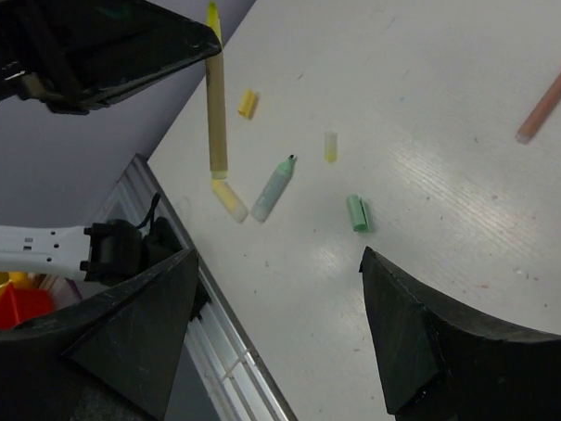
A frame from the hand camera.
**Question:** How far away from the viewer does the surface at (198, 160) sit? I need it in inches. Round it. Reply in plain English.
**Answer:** The camera sees the surface at (198, 160) at a depth of 25in.

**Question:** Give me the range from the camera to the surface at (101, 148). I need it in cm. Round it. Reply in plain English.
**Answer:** The distance from the camera to the surface at (101, 148) is 73cm.

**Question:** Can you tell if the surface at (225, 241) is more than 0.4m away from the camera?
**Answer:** Yes.

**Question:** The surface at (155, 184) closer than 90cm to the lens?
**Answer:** Yes.

